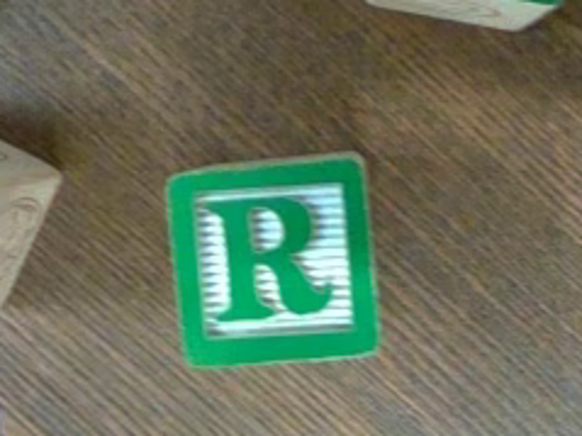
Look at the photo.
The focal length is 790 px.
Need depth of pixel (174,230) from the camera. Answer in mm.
Roughly 123 mm.
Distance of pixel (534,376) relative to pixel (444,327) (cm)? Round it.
Roughly 2 cm.
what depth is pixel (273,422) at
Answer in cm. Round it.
Roughly 16 cm.
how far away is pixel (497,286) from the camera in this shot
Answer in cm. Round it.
Roughly 15 cm.
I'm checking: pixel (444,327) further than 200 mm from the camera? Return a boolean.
False
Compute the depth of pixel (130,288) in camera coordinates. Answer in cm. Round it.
Roughly 16 cm.
